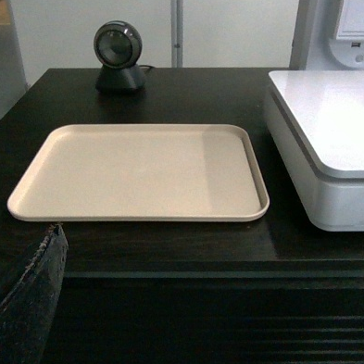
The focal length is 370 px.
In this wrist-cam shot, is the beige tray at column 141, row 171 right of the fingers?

no

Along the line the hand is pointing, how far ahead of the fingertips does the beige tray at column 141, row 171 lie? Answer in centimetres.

roughly 34.0 cm

